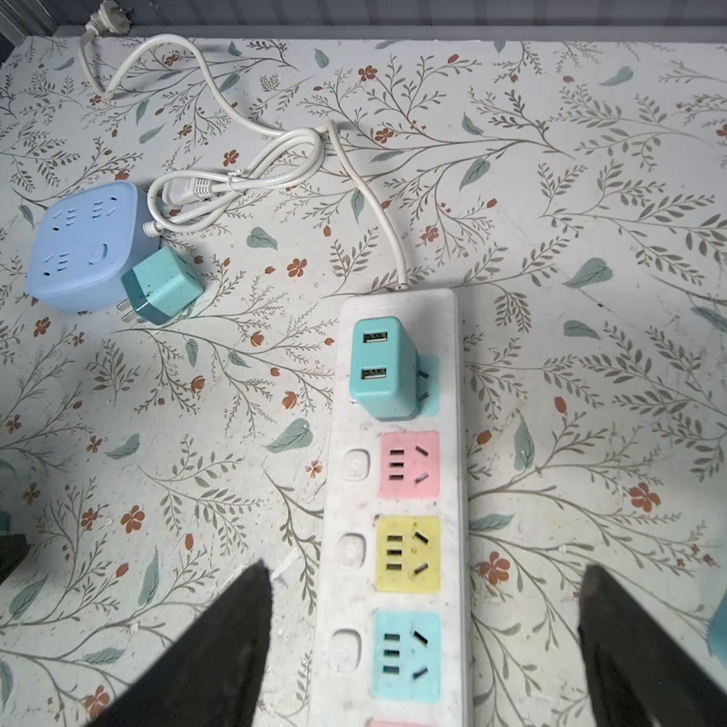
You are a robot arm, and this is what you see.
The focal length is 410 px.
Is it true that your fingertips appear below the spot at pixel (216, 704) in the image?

No

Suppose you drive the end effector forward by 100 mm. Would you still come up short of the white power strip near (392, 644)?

No

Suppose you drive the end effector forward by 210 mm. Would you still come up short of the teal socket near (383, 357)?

No

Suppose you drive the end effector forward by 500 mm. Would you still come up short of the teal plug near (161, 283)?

No

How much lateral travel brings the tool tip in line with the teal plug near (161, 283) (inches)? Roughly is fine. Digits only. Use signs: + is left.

8

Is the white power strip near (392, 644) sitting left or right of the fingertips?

left

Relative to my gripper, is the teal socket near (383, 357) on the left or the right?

left

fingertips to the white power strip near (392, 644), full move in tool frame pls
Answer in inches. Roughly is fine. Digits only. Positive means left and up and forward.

[1, -5, 2]

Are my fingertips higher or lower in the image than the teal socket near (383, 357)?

Lower

